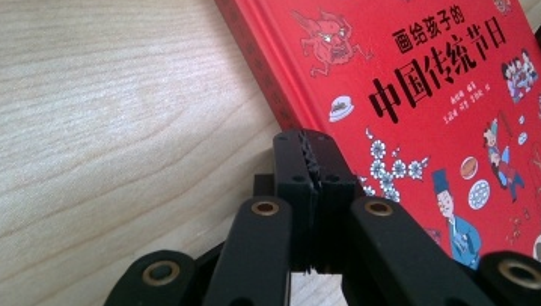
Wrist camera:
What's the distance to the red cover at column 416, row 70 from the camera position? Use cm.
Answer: Roughly 12.6 centimeters.
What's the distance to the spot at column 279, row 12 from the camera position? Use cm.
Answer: Roughly 9.6 centimeters.
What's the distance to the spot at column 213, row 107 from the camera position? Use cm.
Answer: Roughly 10.4 centimeters.
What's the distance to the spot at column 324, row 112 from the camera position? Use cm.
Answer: Roughly 9.8 centimeters.
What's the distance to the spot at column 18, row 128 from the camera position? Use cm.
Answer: Roughly 8.0 centimeters.
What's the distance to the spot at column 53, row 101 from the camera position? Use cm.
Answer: Roughly 8.4 centimeters.
